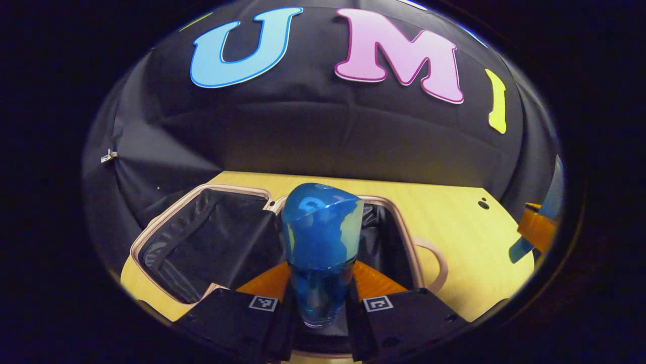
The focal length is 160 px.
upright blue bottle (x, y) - column 321, row 238
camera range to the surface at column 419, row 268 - 16.1cm
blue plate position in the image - not in view
